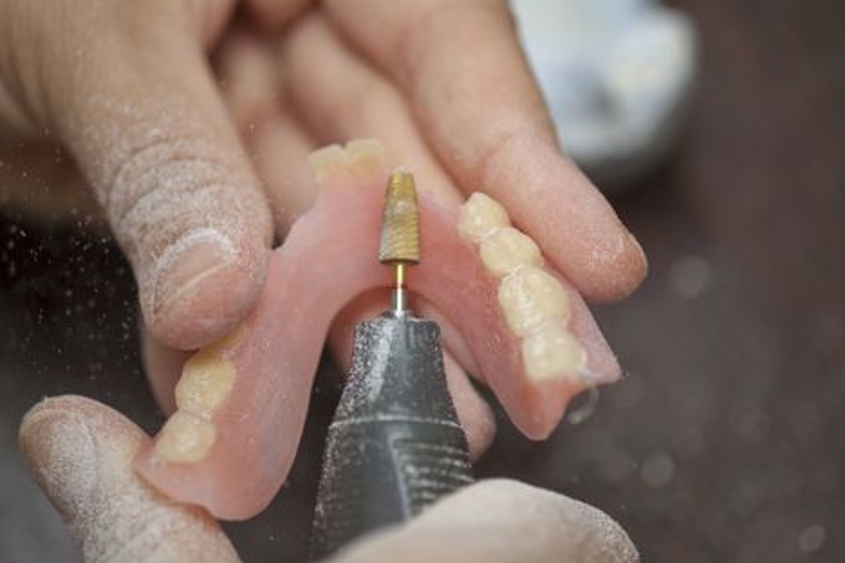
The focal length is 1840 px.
**Question:** Edge to edge, how wide is the artificial tooth at (206, 379)? Give it in mm.
**Answer:** A grasp on the artificial tooth at (206, 379) requires a jaw opening of about 7 millimetres.

**Question:** Please check if the denture's width goes beyond 110 millimetres.
**Answer:** No.

**Question:** What is the distance between the camera and the artificial tooth at (206, 379)? Give it in mm.
**Answer:** Seen from the camera, the artificial tooth at (206, 379) lies at a depth of 257 millimetres.

